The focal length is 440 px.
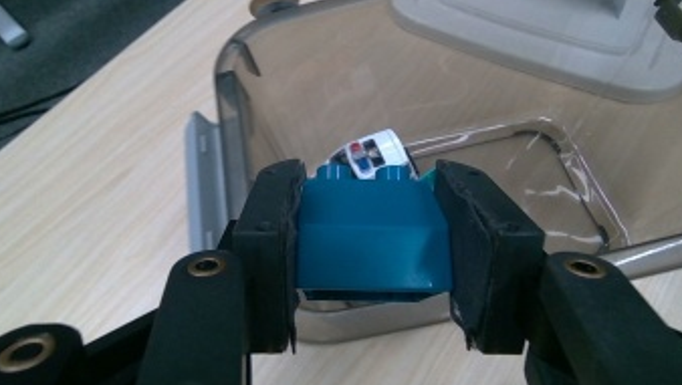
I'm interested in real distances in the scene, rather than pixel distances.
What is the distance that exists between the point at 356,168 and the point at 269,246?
0.199 metres

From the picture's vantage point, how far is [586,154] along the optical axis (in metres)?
0.310

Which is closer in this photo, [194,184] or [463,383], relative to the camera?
[194,184]

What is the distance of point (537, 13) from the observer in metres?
0.259

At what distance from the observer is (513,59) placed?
0.344 meters

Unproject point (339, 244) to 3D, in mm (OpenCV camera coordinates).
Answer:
(0, 11, 92)

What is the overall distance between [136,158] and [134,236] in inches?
2.75

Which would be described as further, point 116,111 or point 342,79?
point 116,111

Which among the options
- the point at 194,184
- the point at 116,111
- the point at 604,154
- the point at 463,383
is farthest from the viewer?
the point at 116,111

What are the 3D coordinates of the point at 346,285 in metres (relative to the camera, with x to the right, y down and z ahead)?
(0.001, 0.019, 0.092)

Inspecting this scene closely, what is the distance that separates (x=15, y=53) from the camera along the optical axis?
138.1 cm

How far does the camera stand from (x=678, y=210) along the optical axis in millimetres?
286

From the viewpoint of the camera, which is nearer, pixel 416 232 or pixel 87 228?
pixel 416 232

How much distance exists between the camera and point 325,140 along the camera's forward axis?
0.316 meters

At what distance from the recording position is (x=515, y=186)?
30.2cm

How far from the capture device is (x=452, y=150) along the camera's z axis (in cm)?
31.9

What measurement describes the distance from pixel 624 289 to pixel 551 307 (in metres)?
0.011

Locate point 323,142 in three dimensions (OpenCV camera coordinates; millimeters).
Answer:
(-13, -37, 317)

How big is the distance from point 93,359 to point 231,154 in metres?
0.131

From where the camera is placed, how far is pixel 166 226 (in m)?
0.317

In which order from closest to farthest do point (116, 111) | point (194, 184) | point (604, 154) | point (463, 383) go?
point (194, 184) → point (463, 383) → point (604, 154) → point (116, 111)

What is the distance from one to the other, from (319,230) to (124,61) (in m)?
0.393

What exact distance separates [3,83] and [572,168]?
5.305ft
